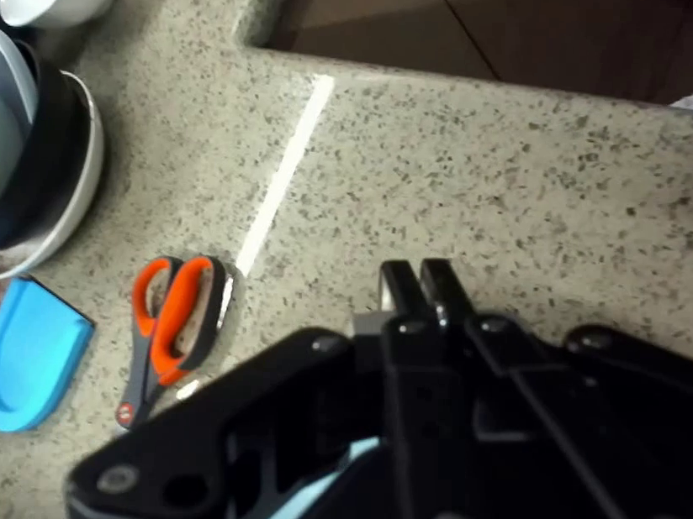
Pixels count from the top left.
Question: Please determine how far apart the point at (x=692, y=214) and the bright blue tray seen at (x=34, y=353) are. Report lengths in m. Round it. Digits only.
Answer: 0.43

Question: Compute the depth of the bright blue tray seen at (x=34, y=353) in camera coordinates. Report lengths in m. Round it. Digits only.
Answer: 0.45

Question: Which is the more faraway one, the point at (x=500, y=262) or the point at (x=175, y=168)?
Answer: point at (x=175, y=168)

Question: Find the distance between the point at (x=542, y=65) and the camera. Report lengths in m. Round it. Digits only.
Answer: 0.88

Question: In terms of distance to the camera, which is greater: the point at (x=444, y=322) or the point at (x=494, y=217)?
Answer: point at (x=494, y=217)

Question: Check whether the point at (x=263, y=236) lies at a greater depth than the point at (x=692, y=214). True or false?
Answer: true

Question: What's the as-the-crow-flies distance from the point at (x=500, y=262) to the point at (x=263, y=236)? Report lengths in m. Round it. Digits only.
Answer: 0.14

